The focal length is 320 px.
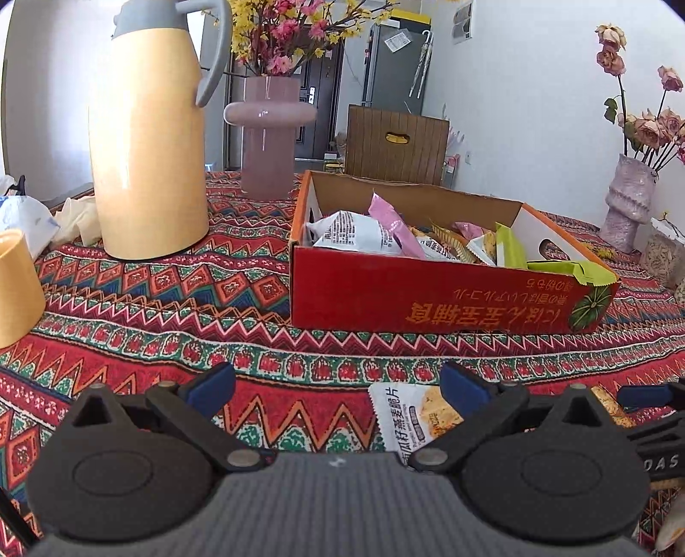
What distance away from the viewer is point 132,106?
0.22 metres

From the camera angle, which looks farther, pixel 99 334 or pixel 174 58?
pixel 174 58

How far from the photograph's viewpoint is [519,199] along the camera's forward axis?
4.219 feet

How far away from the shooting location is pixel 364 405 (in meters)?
0.19

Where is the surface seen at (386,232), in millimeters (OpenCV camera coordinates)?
(34, -37, 219)

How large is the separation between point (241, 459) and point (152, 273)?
0.29 m

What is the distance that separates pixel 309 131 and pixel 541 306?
186.53 inches

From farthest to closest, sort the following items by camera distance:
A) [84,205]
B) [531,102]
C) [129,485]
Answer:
[531,102] > [84,205] > [129,485]

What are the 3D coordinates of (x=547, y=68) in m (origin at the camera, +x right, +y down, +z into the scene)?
(0.915, -0.950, 0.929)

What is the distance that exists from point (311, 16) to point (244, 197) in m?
0.31

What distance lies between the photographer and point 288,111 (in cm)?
42.7

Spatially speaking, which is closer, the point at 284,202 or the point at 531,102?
the point at 284,202

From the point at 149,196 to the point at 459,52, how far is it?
2473 mm

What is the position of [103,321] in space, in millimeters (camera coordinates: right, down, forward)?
(-195, 29, 213)

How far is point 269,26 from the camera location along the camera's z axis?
0.32m

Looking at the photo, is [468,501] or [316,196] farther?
[316,196]

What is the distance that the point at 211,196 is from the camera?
0.49 meters

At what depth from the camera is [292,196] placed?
52.2 cm

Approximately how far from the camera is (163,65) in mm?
218

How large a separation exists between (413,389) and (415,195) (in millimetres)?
302

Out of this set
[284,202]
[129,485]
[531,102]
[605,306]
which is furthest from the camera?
[531,102]

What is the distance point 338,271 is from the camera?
212 mm

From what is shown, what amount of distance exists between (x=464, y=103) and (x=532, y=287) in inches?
83.59
